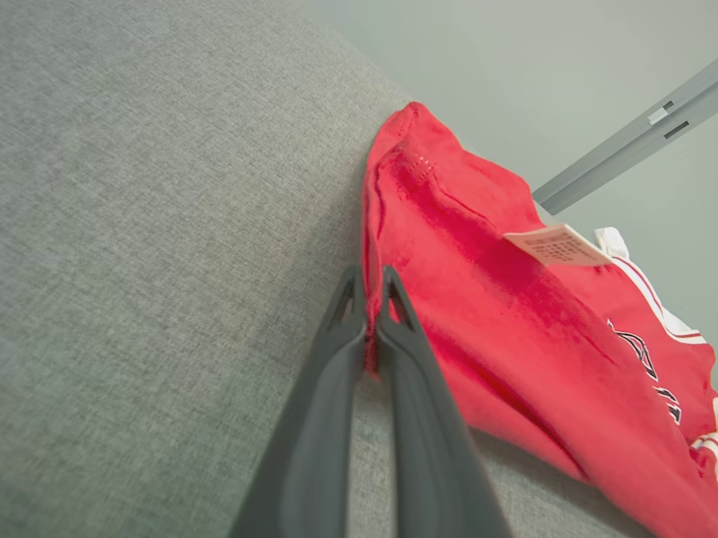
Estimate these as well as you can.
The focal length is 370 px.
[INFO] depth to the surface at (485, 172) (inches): 10.0
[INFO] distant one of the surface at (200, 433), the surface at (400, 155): surface at (400, 155)
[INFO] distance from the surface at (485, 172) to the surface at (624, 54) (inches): 17.3
